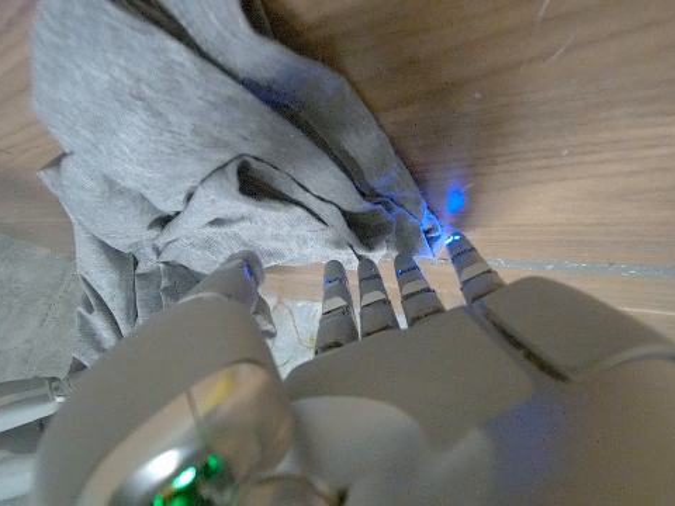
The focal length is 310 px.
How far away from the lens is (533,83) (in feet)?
0.319

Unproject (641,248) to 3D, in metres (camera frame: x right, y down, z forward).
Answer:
(0.170, -0.002, 0.170)

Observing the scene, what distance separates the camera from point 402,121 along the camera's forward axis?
0.123 meters

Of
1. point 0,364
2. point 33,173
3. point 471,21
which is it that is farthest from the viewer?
point 0,364

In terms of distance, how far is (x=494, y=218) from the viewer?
0.176 meters

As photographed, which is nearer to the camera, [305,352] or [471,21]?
[471,21]

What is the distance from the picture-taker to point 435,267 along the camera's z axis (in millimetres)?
273

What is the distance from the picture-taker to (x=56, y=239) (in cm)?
58.4

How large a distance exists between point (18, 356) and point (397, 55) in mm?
970

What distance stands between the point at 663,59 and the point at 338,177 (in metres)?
0.103

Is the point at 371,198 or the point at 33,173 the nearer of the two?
the point at 371,198

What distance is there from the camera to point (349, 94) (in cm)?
11.0

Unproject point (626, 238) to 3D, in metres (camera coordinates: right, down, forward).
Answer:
(0.155, -0.007, 0.164)

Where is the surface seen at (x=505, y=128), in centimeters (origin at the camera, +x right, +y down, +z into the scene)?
(6.3, -4.2, 11.6)

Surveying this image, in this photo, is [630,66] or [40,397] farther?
[40,397]

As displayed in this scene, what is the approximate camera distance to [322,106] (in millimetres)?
114

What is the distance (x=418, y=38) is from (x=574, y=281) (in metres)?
0.226

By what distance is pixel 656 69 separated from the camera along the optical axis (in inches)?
3.35

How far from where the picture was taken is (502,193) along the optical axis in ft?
0.502

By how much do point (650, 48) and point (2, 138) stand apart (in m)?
0.341

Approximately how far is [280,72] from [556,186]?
4.92 inches

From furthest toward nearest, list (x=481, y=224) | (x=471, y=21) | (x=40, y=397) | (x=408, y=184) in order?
1. (x=40, y=397)
2. (x=481, y=224)
3. (x=408, y=184)
4. (x=471, y=21)
